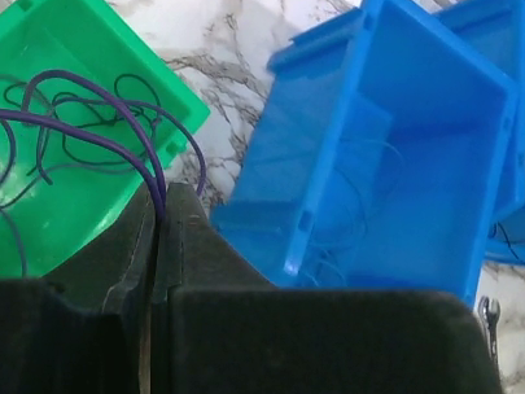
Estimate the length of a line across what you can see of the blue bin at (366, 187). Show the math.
Real size ≈ 17.1 cm
Opposite edges: (262, 116), (499, 171)
Apparent size = √((499 − 262)² + (171 − 116)²) = 243 px
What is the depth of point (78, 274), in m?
0.080
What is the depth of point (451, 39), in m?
0.351
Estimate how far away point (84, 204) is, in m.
0.332
